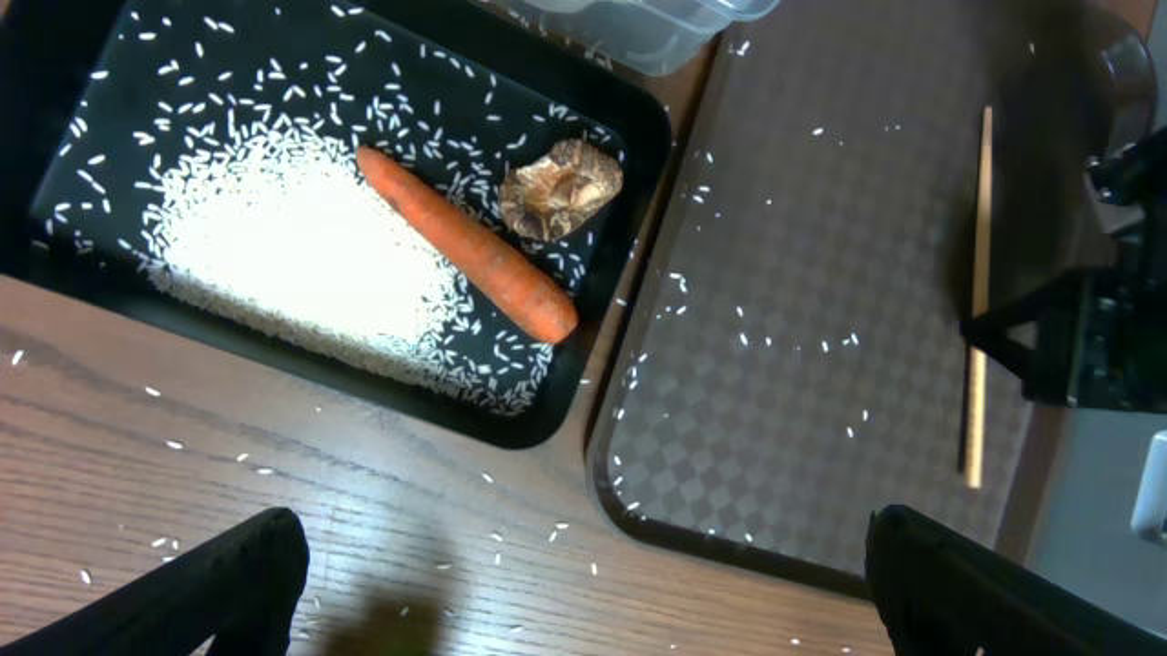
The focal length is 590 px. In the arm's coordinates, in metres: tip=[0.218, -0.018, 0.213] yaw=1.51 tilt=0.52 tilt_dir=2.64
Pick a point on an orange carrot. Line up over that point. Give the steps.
Orange carrot: at (516, 285)
Going straight down, the gripper lands at: (485, 395)
Gap right in the image: about 0.013 m
Gap up in the image: about 0.057 m
Image right, in the arm's axes = (cos(yaw), sin(yaw)) = (cos(1.51), sin(1.51)) = (0.061, 0.998)
Image up, in the arm's axes = (-sin(yaw), cos(yaw)) = (-0.998, 0.061)
Move = gap right * image right + gap up * image up = 0.013 * (0.061, 0.998) + 0.057 * (-0.998, 0.061) = (-0.056, 0.016) m
Target = tip + move = (0.218, -0.018) + (-0.056, 0.016) = (0.162, -0.002) m
Distance to move = sqrt((-0.056)^2 + 0.016^2) = 0.058 m
Lined up to begin with (within 0.02 m)? 0.058 >= 0.02, so no
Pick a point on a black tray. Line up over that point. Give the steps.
Black tray: at (55, 48)
Going straight down, the gripper lands at: (485, 395)
Gap right in the image: about -0.188 m
Gap up in the image: about 0.154 m
Image right, in the arm's axes = (cos(yaw), sin(yaw)) = (cos(1.51), sin(1.51)) = (0.061, 0.998)
Image up, in the arm's axes = (-sin(yaw), cos(yaw)) = (-0.998, 0.061)
Move = gap right * image right + gap up * image up = -0.188 * (0.061, 0.998) + 0.154 * (-0.998, 0.061) = (-0.165, -0.178) m
Target = tip + move = (0.218, -0.018) + (-0.165, -0.178) = (0.053, -0.196) m
Distance to move = sqrt((-0.165)^2 + (-0.178)^2) = 0.243 m
Lined up to begin with (within 0.02 m)? 0.243 >= 0.02, so no
